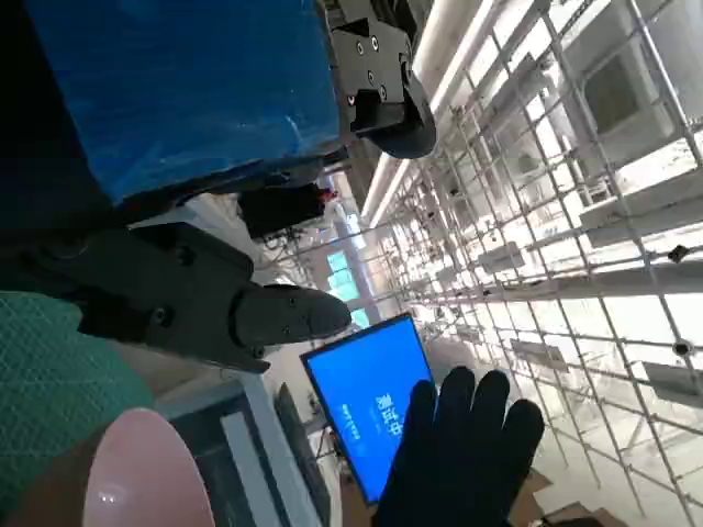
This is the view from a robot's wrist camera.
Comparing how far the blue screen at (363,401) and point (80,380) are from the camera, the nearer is point (80,380).
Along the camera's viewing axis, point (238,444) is 1.12 m out.
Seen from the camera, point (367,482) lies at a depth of 1.23 m.
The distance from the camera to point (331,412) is 1.23 m.
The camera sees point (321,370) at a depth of 1.23 m.
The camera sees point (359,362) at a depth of 1.26 m.
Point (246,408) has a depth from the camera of 1.21 m.
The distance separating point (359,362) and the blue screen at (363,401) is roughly 0.11 m.
